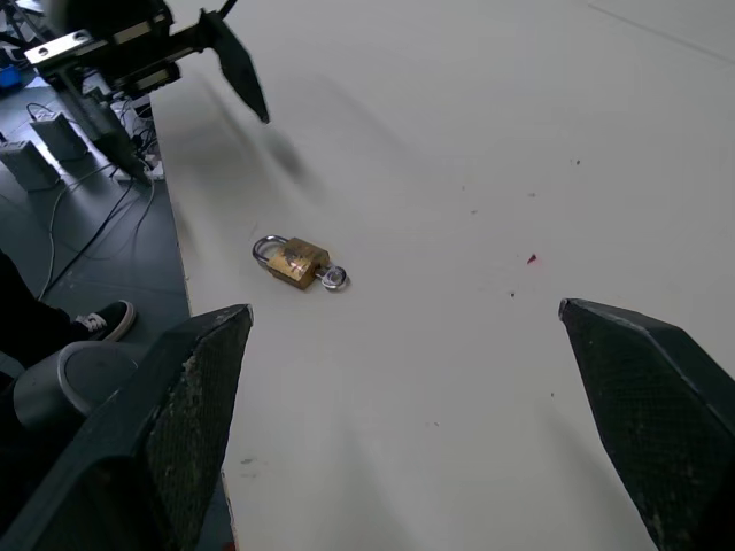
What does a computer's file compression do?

It encodes data so that a file takes up less storage space.

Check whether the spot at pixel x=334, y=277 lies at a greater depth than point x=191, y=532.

yes

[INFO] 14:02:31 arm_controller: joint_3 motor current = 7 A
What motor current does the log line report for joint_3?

7 A

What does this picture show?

A small brass padlock lies on a white tabletop between dark gripper fingers, with another dark gripper at the top left and a person's shoe and cables on the floor beyond the table's edge.

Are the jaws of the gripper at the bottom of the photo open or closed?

Wide open

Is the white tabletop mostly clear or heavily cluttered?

Mostly clear

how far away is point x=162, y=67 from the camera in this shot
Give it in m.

about 0.262 m

